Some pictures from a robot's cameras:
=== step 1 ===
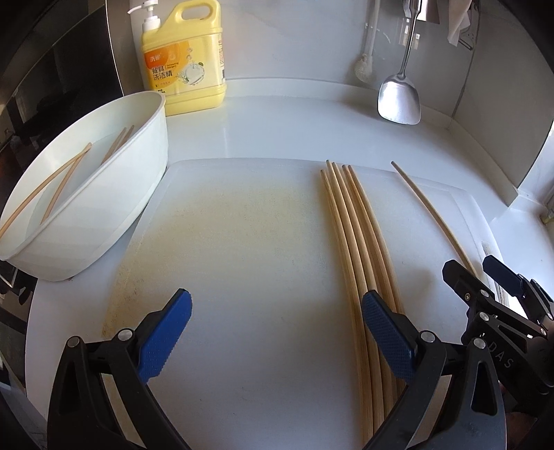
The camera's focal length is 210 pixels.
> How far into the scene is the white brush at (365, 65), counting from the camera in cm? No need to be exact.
29 cm
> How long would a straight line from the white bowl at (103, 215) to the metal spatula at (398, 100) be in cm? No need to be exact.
44 cm
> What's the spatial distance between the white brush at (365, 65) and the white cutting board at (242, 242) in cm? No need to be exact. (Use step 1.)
40 cm
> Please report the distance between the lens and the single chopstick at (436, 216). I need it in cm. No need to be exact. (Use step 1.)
17 cm
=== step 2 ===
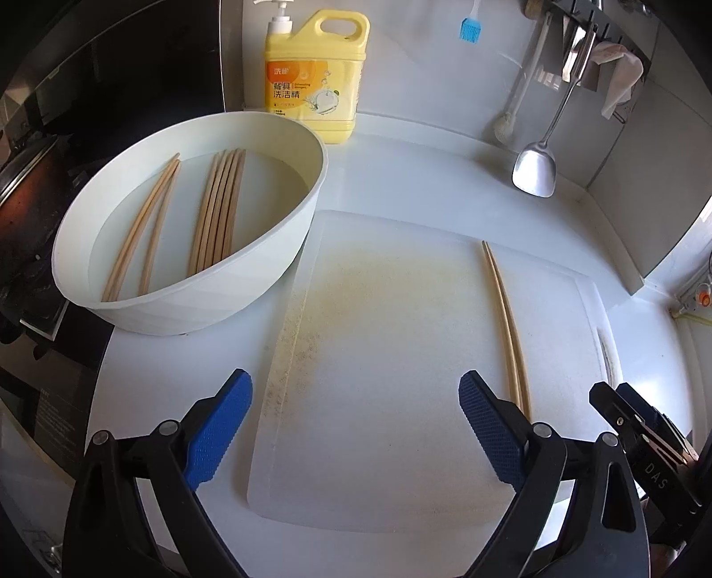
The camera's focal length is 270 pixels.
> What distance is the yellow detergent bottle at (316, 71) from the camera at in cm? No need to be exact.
27 cm
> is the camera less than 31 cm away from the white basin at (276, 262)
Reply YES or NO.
YES
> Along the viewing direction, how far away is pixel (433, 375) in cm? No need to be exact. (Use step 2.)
19 cm
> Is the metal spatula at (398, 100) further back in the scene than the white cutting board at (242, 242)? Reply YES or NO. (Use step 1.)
YES
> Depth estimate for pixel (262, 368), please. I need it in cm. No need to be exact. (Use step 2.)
18 cm
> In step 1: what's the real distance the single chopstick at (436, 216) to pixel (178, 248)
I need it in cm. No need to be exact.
24 cm
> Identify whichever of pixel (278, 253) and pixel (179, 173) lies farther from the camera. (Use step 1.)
Pixel (179, 173)
